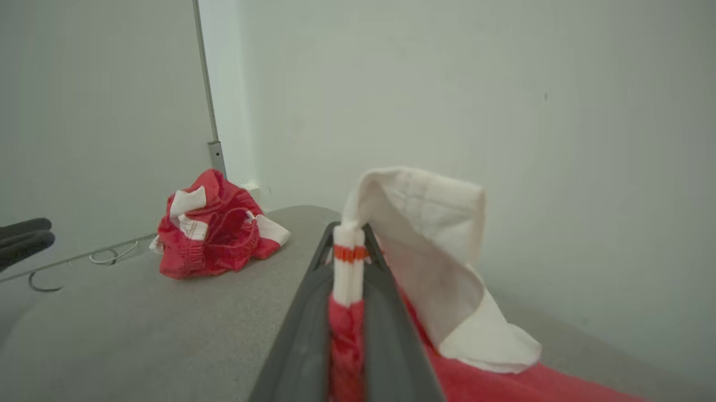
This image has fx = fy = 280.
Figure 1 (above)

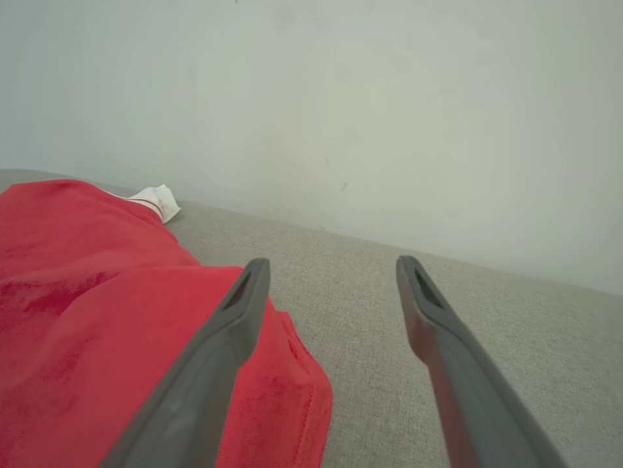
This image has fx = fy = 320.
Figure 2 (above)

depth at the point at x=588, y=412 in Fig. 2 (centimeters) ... 18.4
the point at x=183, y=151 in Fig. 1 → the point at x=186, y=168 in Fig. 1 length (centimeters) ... 6.2
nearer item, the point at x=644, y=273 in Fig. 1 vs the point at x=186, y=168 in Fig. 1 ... point at x=644, y=273 in Fig. 1
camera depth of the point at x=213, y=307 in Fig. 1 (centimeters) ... 30.8
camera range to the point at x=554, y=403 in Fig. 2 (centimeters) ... 19.0
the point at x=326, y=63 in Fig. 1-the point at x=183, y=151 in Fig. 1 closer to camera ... point at x=326, y=63 in Fig. 1
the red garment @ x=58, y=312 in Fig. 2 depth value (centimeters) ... 21.7
